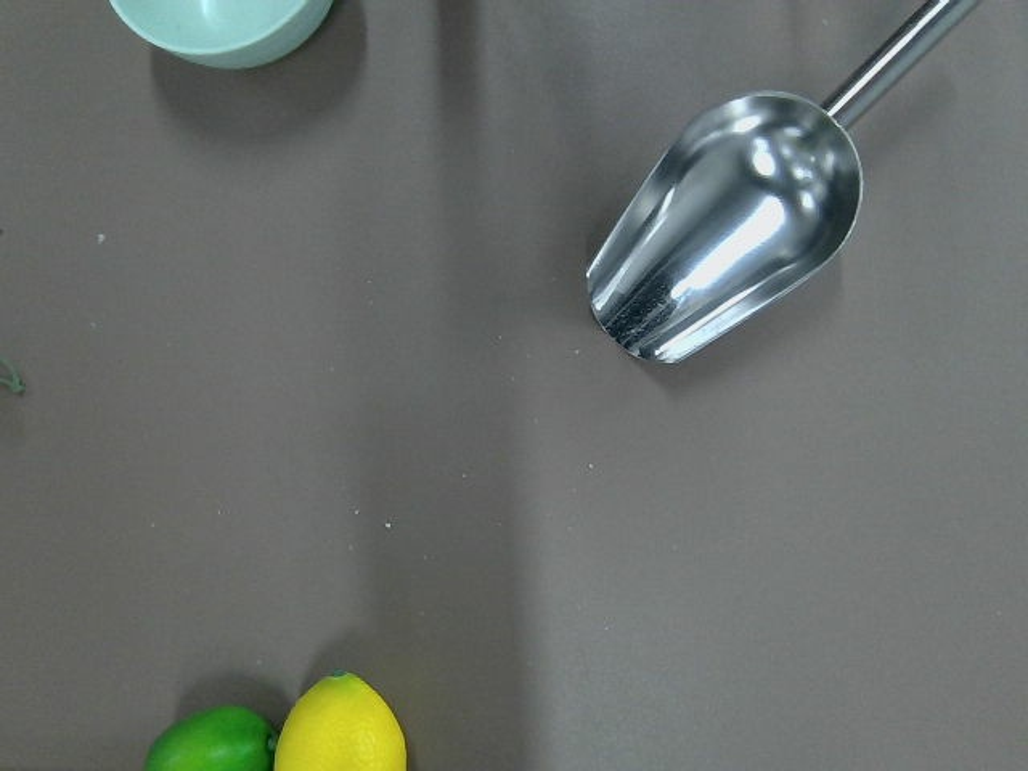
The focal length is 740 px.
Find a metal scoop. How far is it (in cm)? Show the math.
Location: (747, 204)
Endpoints: (716, 107), (855, 217)
Size in pixels = sqrt((855 - 716)^2 + (217 - 107)^2) = 177 px
Real size ≈ 8.8 cm
Depth = focal length * real size / size in pixels = 740 * 8.8 / 177 = 36.8 cm
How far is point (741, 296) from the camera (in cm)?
37.6
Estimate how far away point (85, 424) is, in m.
0.441
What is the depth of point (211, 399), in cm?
43.2
